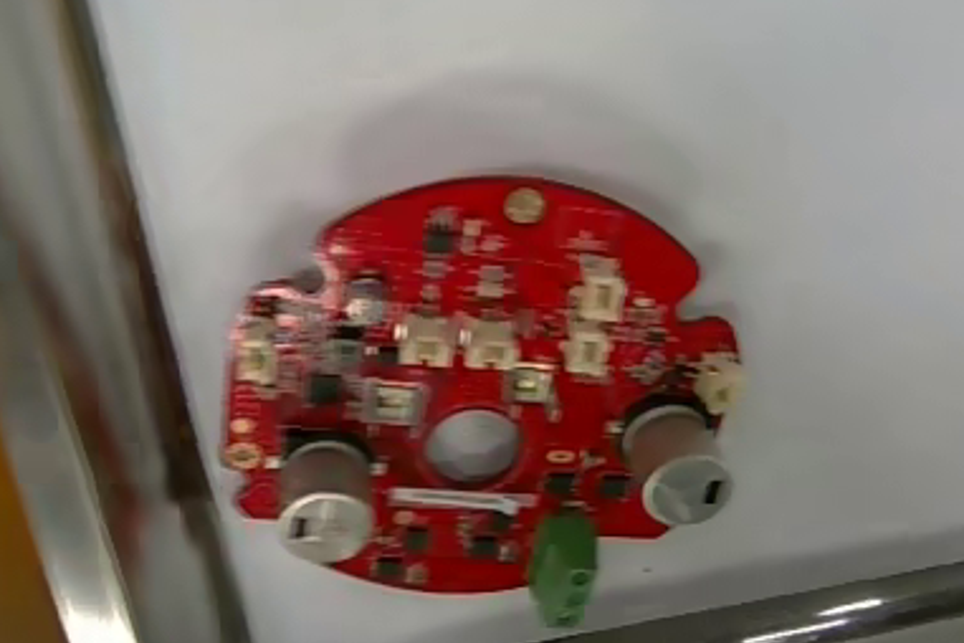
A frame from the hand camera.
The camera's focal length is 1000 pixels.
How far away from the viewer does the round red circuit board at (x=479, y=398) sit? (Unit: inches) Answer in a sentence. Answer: The depth of the round red circuit board at (x=479, y=398) is 7.0 inches.
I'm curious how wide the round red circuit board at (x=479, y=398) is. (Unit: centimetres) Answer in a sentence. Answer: A grasp on the round red circuit board at (x=479, y=398) requires a jaw opening of about 8.6 centimetres.
